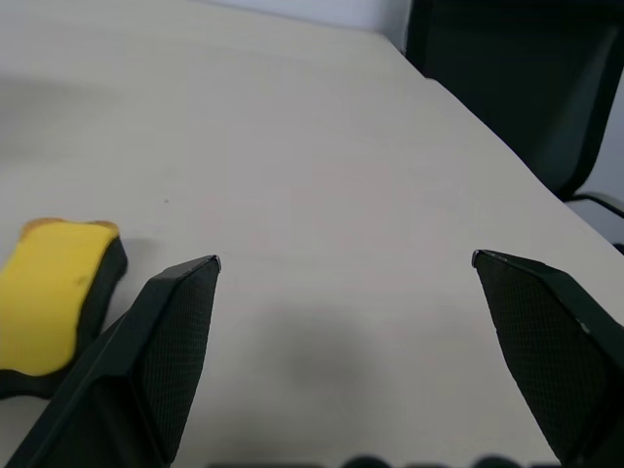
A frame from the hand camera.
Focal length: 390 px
How far into the scene is the spot at (52,293), counting from the camera in centimeters? Format: JSON
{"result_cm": 13.5}
Is the spot at (602,51) further back in the scene than the spot at (355,311)? Format: JSON
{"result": true}
quick check: the spot at (173,205) or the spot at (530,190) closer to cam? Format: JSON
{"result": "spot at (173,205)"}
whats closer to the camera the spot at (572,138) or the spot at (137,330)
Format: JSON
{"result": "spot at (137,330)"}
what is distance between the spot at (355,311) and the spot at (173,205)
Measure in centimeters. Format: JSON
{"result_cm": 11.7}
